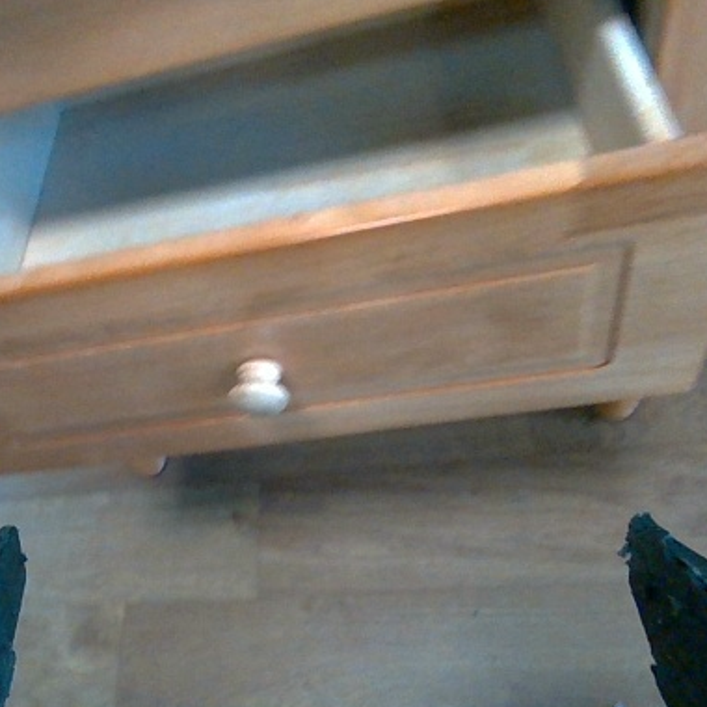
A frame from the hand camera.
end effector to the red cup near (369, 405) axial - no red cup in view
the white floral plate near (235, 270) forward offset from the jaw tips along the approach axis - no white floral plate in view
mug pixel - not found
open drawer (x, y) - (307, 322)
